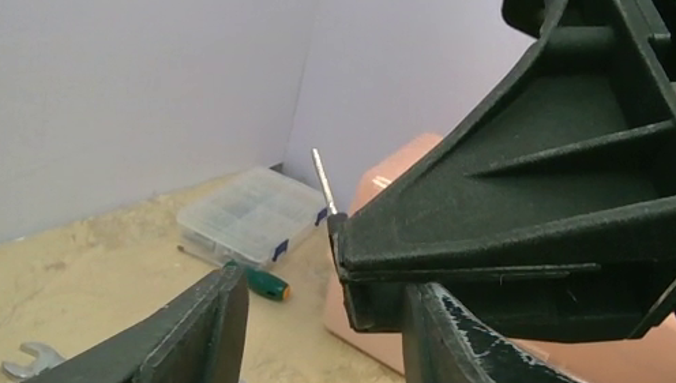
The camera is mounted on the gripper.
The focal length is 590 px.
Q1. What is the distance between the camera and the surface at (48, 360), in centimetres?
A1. roughly 55.7 centimetres

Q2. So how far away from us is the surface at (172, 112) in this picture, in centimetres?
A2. roughly 81.0 centimetres

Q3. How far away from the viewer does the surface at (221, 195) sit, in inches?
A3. roughly 32.4 inches

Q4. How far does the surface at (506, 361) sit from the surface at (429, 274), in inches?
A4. roughly 1.9 inches

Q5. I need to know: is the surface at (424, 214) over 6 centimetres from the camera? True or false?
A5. true

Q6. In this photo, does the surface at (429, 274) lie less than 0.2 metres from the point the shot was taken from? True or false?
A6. true

